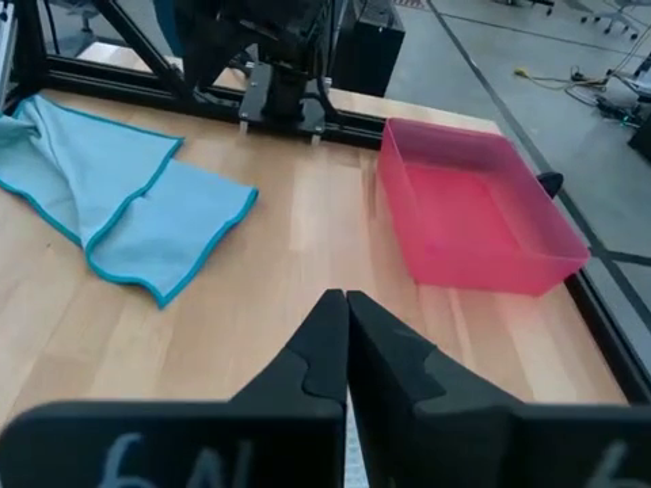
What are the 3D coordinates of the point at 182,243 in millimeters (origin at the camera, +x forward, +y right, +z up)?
(435, -145, 1)

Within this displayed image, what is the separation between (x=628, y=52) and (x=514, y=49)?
1.195 metres

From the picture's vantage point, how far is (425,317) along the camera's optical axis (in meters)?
0.456

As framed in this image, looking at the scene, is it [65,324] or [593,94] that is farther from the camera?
[593,94]

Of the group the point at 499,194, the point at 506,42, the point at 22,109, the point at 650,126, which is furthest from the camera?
the point at 506,42

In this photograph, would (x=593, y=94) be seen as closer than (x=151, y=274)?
No

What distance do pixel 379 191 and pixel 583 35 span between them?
581.2 cm

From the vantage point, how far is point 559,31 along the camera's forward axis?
5.111 meters

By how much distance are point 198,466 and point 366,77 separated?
8.133 ft

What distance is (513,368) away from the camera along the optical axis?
1.427 ft

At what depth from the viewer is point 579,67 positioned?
4363 mm

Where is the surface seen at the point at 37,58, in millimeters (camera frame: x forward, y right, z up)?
(583, -403, 259)

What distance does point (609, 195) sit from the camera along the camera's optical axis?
2634mm

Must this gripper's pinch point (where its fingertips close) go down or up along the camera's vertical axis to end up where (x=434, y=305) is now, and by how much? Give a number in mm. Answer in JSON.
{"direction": "down", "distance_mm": 46}

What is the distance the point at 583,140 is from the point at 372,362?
143.64 inches

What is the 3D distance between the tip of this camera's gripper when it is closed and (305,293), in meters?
0.335

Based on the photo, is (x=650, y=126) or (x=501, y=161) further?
(x=650, y=126)

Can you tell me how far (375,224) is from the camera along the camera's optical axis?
55.0 cm

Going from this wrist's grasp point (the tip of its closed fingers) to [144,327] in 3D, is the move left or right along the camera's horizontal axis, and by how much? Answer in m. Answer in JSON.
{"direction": "left", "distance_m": 0.159}

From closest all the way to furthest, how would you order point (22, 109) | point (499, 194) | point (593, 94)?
point (22, 109)
point (499, 194)
point (593, 94)

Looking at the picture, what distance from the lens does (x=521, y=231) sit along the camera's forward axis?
23.32 inches

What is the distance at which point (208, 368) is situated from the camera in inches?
14.07

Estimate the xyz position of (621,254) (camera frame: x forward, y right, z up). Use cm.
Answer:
(221.3, 142.5, -5.0)

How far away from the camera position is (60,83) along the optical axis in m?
0.603

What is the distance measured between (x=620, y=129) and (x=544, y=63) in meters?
1.232

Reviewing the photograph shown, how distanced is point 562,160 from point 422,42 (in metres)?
1.855

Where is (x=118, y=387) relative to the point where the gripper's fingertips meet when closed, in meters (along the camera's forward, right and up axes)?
(0.217, -0.162, -0.092)
